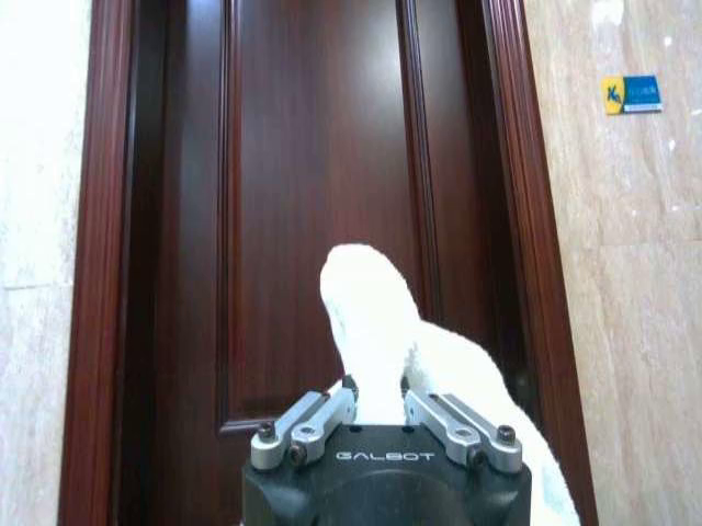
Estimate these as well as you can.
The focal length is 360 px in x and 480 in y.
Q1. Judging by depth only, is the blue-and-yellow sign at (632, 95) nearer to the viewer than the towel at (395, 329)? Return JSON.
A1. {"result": false}

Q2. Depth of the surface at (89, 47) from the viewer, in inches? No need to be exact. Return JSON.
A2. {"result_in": 26}

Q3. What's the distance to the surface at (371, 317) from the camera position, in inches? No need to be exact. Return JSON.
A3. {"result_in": 9}

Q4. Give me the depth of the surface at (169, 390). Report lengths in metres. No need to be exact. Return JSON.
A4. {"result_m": 0.68}

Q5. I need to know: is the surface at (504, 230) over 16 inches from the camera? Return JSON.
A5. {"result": true}

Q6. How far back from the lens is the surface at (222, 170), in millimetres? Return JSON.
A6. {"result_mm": 752}

